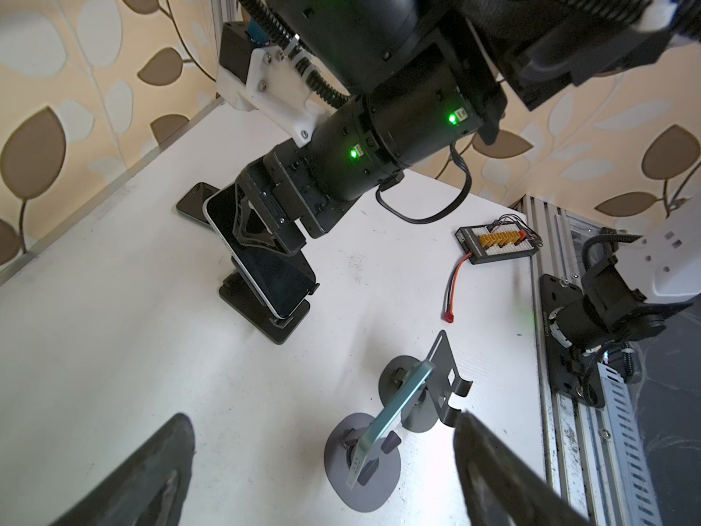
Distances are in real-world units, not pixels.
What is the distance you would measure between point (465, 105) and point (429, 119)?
1.9 centimetres

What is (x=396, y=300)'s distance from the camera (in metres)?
0.452

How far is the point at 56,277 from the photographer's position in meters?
0.349

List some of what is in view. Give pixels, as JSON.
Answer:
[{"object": "phone stand", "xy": [288, 330]}]

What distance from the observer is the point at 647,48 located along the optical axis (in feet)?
0.450

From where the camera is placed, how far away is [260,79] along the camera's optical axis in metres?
0.200

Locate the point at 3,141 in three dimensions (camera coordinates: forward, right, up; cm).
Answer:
(31.4, -41.4, 13.6)

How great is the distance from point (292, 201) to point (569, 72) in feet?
0.515

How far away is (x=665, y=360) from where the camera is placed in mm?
503

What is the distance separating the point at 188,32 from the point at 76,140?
28.6 centimetres

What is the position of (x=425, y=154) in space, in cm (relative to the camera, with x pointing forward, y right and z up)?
(18.3, 4.5, 6.2)

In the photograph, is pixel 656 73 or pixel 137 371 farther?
pixel 656 73

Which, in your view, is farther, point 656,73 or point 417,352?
point 656,73

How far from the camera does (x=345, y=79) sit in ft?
0.492

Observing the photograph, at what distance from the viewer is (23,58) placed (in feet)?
1.004

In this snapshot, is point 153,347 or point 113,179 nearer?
point 153,347

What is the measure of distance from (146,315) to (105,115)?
1.018ft

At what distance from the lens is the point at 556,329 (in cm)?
46.9
